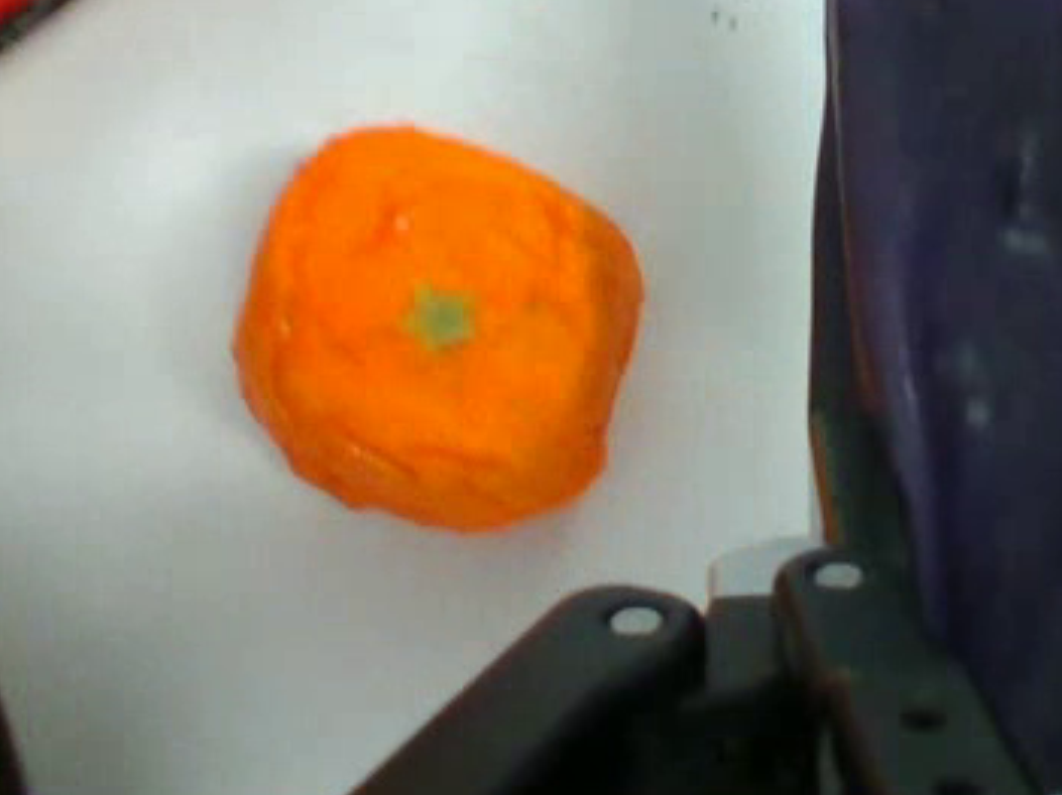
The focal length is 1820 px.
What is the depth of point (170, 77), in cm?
30.2
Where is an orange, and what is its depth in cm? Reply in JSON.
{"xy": [437, 367], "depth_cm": 25.8}
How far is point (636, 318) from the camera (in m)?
0.28
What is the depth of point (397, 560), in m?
0.29
